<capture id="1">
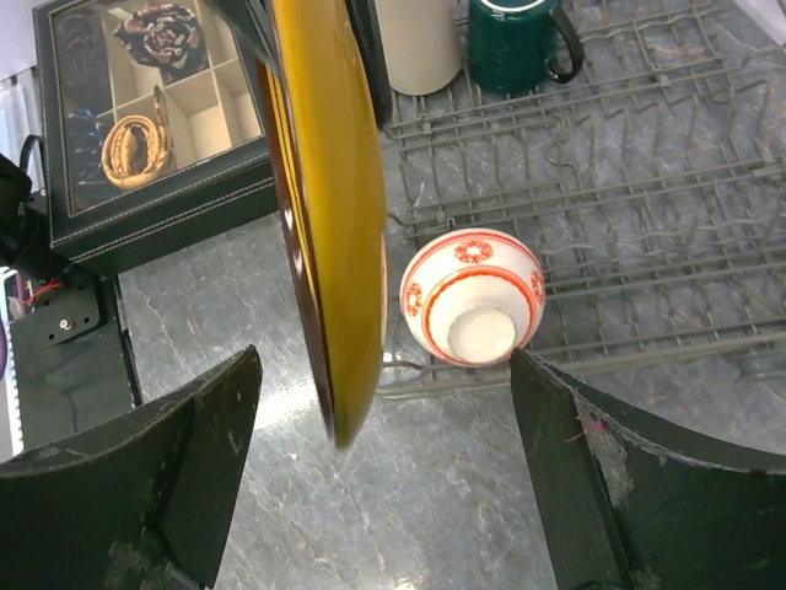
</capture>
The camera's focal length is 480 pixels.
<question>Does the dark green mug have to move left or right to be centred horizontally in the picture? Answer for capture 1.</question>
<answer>left</answer>
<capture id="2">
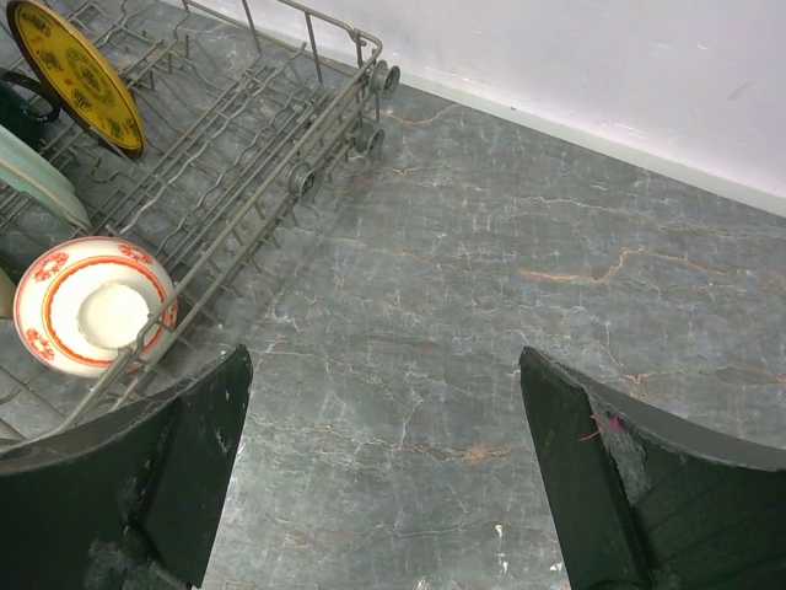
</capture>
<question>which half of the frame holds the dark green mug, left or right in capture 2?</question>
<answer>left</answer>
